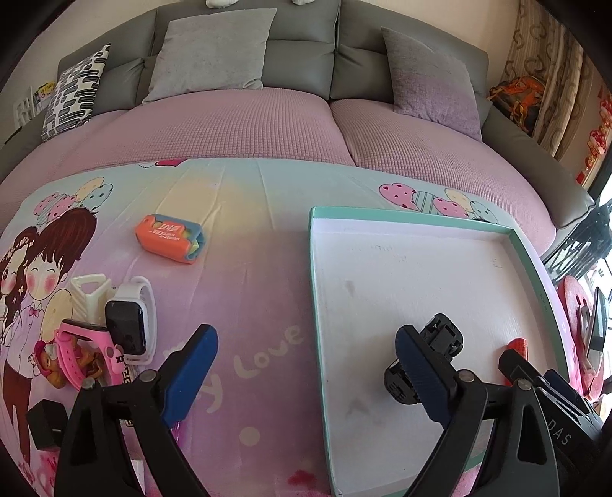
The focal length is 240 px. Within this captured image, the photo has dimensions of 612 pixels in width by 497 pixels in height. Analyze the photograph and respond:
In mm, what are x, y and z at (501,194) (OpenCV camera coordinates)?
(471, -164, 397)

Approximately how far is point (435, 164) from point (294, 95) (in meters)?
0.461

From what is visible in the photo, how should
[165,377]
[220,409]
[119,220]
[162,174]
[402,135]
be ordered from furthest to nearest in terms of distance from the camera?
[402,135], [162,174], [119,220], [220,409], [165,377]

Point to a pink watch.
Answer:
(68, 356)

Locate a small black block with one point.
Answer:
(44, 424)

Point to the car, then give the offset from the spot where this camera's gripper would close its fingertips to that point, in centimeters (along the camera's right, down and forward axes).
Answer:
[439,344], offset (9.4, 2.2, 0.8)

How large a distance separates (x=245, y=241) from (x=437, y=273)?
0.188m

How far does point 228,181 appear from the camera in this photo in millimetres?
258

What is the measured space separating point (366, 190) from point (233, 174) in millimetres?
167

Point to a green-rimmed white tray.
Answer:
(318, 290)

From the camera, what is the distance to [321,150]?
0.371m

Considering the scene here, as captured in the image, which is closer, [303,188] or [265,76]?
[303,188]

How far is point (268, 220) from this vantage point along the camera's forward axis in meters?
0.226

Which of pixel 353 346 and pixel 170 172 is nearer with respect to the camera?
pixel 353 346

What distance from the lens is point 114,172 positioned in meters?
0.262

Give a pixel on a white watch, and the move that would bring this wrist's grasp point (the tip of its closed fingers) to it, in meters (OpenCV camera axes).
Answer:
(129, 317), offset (-0.111, 0.000, -0.014)

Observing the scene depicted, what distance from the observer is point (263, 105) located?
1.486 ft

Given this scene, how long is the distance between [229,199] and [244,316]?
0.439 feet

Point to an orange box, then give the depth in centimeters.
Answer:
(170, 237), 18.0 centimeters

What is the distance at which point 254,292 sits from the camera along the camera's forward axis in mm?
182

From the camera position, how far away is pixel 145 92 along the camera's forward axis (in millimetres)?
579

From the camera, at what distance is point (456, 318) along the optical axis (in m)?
0.179

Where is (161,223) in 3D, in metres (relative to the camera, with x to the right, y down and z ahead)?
(-0.135, -0.037, 0.190)
